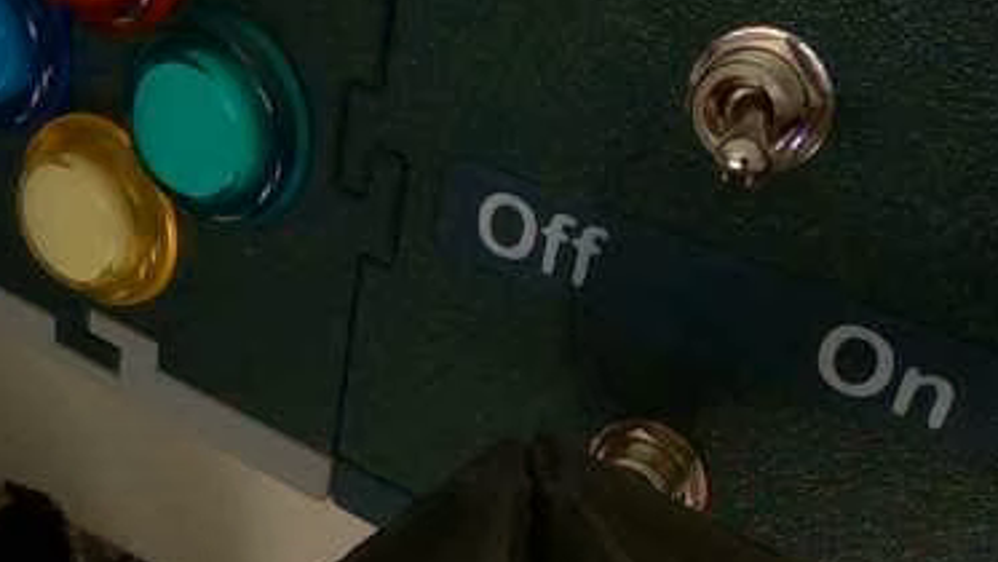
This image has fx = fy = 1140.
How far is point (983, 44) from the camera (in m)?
0.120
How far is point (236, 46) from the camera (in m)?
0.168
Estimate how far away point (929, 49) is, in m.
0.123
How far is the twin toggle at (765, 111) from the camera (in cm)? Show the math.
True size ~ 1.7 cm
Endpoints: (732, 29), (788, 169)
Apparent size = sqrt((788 - 732)**2 + (169 - 29)**2) = 151 px
Distance from the camera = focal length * true size / apparent size = 1140 * 1.7 / 151 = 12.8 cm
